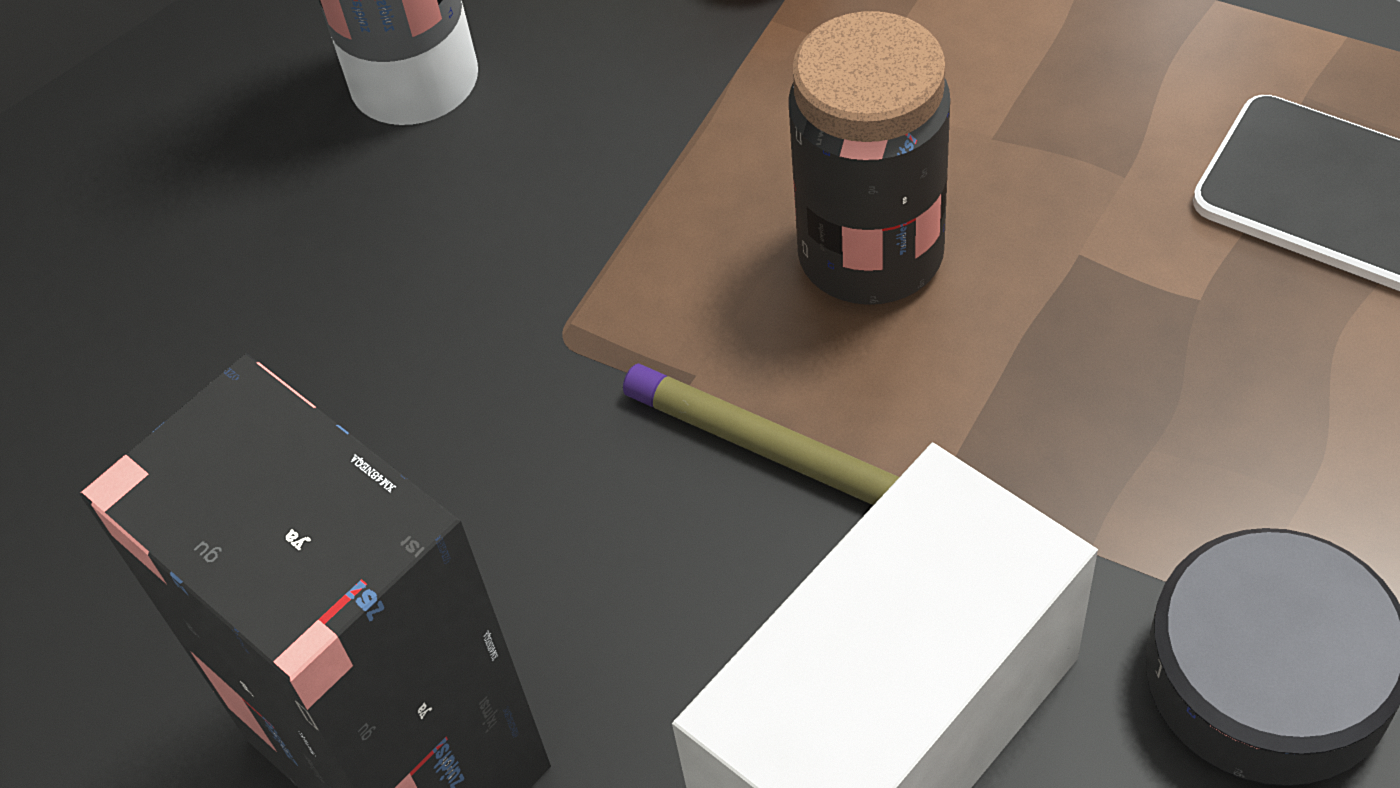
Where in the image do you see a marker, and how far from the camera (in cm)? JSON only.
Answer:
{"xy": [758, 434], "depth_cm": 71.8}

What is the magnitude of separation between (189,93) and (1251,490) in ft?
1.661

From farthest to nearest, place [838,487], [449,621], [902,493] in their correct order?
[838,487] > [902,493] > [449,621]

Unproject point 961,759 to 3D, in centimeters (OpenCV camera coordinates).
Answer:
(8.5, 11.9, 60.9)

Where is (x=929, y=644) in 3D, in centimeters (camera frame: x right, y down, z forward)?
(7.2, 7.9, 58.7)

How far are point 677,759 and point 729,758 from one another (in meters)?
0.091

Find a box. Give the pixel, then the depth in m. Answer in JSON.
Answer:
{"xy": [319, 594], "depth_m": 0.510}

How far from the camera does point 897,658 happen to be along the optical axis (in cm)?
58.5

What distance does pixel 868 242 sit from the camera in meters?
0.725

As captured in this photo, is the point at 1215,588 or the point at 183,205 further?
the point at 183,205

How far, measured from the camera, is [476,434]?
2.443 ft

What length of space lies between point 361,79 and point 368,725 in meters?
0.374

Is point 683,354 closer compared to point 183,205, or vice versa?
point 683,354

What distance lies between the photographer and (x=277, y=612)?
50.8cm

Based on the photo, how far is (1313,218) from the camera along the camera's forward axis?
2.496 ft

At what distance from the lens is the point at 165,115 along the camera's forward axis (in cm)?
86.0

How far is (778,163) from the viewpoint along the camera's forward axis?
81.2cm

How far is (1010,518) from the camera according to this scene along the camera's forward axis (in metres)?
0.611

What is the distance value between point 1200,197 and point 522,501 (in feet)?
1.004
